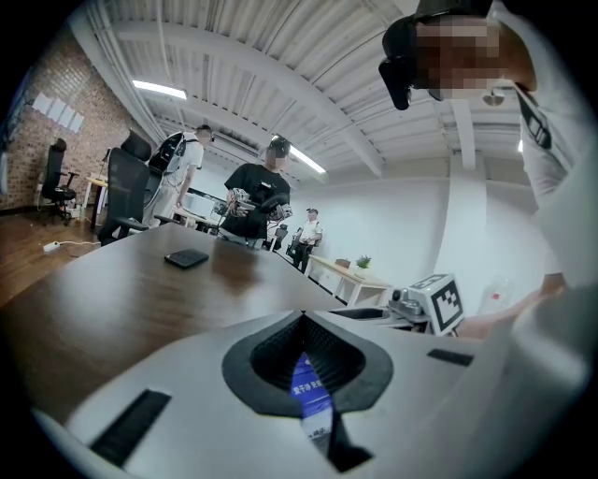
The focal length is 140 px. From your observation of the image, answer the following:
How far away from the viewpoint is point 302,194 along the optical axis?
4.622 m

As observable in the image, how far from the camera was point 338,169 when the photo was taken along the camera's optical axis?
133.83 inches

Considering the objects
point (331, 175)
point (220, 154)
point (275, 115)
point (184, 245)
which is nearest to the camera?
point (184, 245)

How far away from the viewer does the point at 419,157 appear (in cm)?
184.3

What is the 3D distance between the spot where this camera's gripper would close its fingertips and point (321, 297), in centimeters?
47.1

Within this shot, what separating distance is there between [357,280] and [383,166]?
92.61 inches

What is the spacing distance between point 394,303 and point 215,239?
898 mm

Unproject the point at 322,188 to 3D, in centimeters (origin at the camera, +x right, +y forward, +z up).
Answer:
(62.7, 381.8, 145.3)

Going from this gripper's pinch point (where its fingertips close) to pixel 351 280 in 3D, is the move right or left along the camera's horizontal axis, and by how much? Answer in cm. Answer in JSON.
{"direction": "right", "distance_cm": 57.4}

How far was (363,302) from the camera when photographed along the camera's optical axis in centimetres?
216.6

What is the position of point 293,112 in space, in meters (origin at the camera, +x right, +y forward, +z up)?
(-0.118, 1.989, 2.246)

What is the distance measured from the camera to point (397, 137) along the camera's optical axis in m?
1.714

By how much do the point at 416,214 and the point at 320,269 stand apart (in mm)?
2268

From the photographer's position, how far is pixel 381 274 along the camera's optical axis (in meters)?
2.100

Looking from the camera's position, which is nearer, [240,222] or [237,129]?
[240,222]

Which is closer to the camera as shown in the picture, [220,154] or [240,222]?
[240,222]

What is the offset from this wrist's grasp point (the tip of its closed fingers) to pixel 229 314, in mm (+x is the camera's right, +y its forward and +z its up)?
(-150, 135, -96)

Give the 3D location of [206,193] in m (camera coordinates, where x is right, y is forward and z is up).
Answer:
(-3.630, 4.746, 1.818)

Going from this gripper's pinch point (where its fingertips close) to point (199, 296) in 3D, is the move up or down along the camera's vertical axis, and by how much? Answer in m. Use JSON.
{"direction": "down", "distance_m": 0.067}

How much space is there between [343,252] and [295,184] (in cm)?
317.8

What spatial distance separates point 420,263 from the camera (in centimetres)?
166.6

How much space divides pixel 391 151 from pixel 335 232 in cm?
198.6

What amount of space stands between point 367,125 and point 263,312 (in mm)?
2711

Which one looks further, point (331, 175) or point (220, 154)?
point (220, 154)

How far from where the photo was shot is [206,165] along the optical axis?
4.401 m

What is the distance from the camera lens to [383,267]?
210.8cm

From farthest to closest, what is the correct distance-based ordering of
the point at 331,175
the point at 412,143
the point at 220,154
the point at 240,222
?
the point at 220,154
the point at 331,175
the point at 412,143
the point at 240,222
